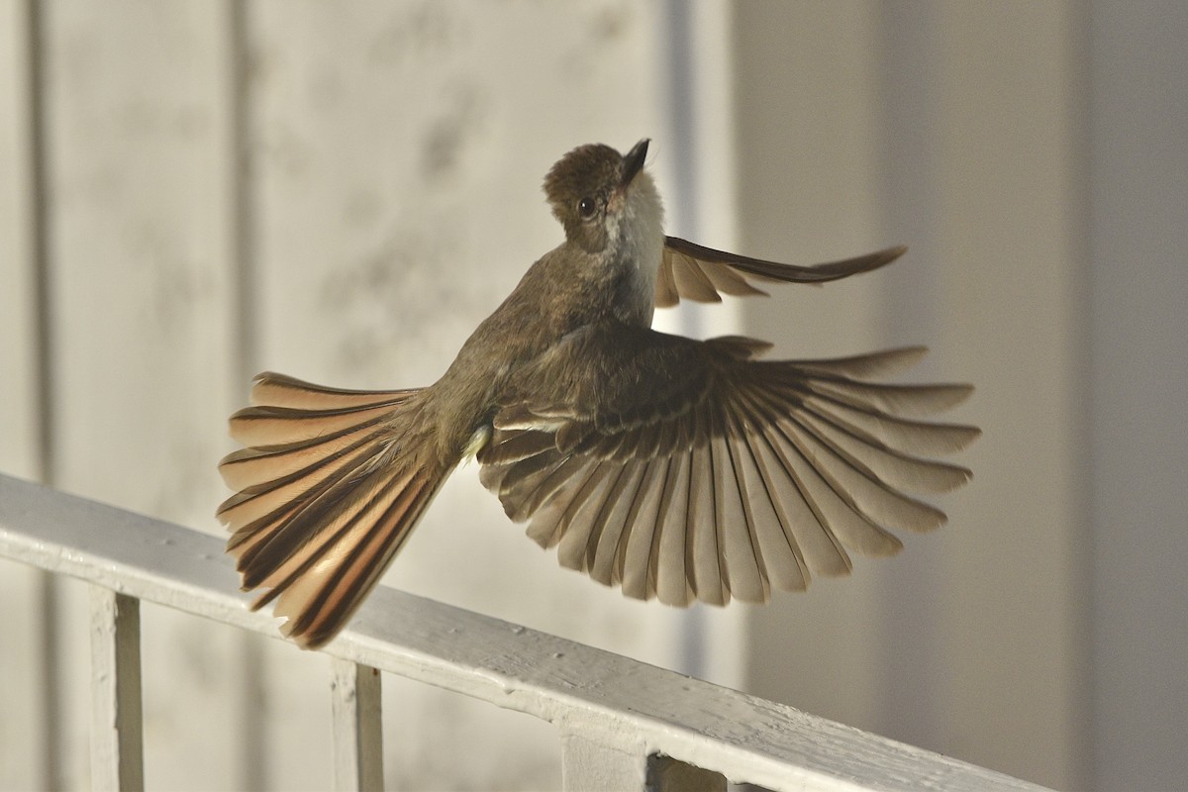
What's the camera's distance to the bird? 62.5 cm.
